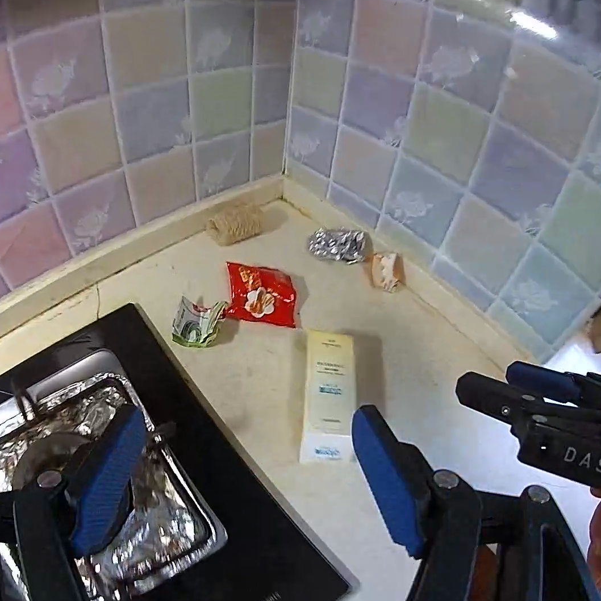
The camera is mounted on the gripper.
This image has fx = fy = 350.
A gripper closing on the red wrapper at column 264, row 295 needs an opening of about 8 cm.
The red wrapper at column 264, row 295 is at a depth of 41 cm.
